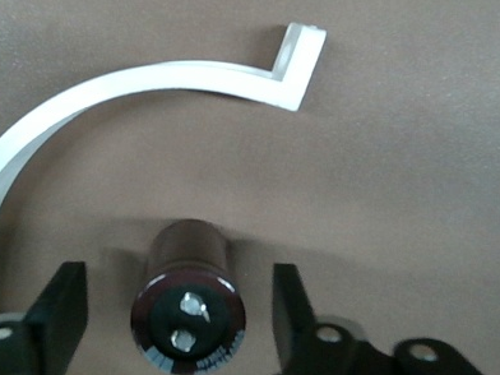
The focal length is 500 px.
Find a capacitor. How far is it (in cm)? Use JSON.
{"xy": [186, 309], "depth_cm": 11.9}
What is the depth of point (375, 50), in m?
0.164
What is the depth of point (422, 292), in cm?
17.0
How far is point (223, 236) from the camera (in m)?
0.165
